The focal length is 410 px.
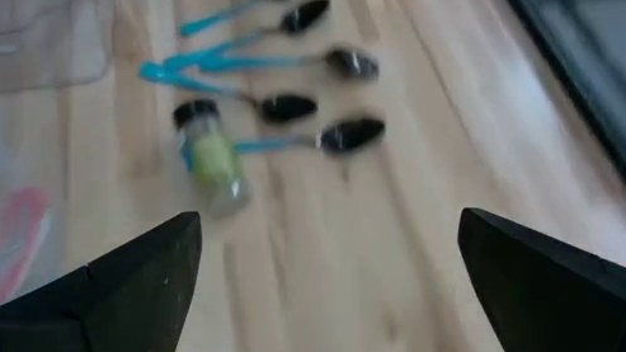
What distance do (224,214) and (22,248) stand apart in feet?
0.525

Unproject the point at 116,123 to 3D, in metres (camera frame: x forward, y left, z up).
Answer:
(0.414, 0.201, 0.053)

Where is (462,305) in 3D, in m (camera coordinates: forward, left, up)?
(0.379, -0.134, -0.116)

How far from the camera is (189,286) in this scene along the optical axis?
9.7cm

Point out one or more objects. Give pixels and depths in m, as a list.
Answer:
- jar (208, 156): 0.359 m

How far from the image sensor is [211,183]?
0.352 meters

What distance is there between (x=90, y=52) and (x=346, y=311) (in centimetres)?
38.6

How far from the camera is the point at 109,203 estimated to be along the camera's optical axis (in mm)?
379

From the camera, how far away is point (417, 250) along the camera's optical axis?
0.393 metres

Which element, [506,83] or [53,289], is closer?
[53,289]

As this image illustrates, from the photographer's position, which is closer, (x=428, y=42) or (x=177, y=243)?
(x=177, y=243)

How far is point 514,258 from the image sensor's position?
0.086m

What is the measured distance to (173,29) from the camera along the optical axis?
0.475 metres

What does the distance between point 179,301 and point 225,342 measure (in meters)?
0.282

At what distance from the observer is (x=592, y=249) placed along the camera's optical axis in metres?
0.409

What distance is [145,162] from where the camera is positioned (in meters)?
0.400

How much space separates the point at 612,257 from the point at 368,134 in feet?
0.863
